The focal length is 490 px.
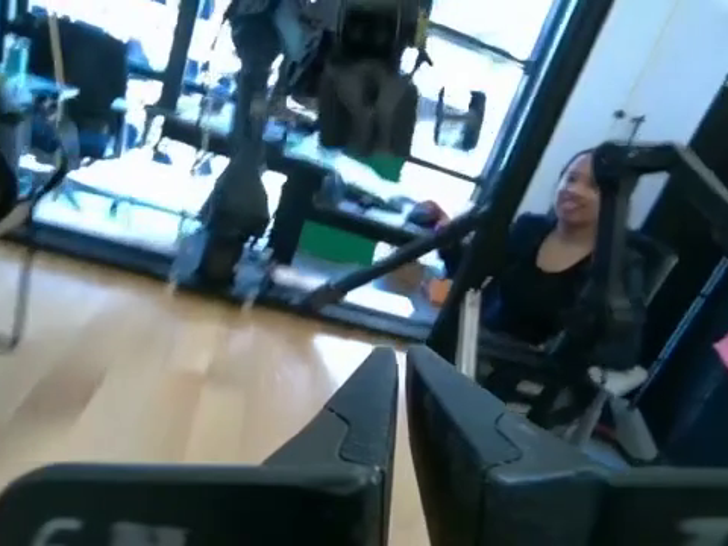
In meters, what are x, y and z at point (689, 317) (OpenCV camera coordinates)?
(2.023, 0.279, 3.080)

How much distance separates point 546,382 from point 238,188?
59.4 cm

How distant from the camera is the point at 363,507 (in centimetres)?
3.6

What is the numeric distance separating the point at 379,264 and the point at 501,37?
9.712ft

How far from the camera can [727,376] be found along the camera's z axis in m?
2.672

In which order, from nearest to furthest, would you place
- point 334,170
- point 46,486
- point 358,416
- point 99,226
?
point 46,486, point 358,416, point 99,226, point 334,170

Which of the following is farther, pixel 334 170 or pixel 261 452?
pixel 334 170

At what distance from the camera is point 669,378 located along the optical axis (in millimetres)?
3034

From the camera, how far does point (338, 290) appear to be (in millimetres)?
729

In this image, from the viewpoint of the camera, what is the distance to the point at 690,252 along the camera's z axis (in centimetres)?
298.3

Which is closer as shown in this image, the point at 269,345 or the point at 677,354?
the point at 269,345

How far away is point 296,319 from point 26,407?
37.4cm

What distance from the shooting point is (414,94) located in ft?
1.203

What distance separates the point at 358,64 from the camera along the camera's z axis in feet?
1.238

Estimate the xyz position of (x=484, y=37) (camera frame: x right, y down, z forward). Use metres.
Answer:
(0.768, -1.507, 3.159)

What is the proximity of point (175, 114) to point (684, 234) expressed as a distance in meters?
2.951

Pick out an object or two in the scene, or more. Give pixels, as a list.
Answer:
- seated person [575,258]

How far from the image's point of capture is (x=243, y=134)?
2.141ft
